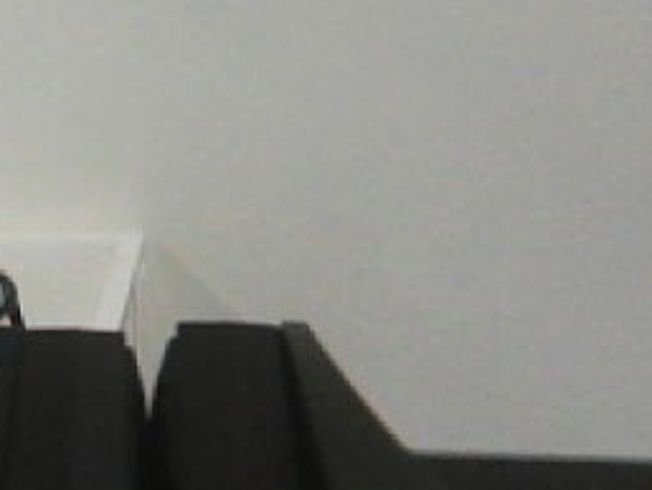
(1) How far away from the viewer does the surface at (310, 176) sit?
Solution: 64.6 centimetres
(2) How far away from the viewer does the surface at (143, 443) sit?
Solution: 9.9 centimetres
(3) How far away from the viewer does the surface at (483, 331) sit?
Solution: 67.6 centimetres
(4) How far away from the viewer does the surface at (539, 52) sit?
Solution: 62.7 centimetres
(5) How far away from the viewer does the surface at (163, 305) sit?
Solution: 66.6 centimetres
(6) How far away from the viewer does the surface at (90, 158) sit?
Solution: 64.0 centimetres
